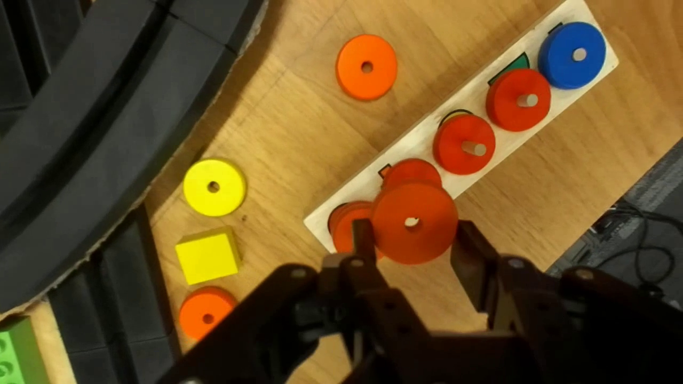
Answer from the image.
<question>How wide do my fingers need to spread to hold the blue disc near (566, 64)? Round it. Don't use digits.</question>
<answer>Four centimetres</answer>
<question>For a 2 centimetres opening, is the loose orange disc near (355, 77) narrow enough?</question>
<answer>No</answer>
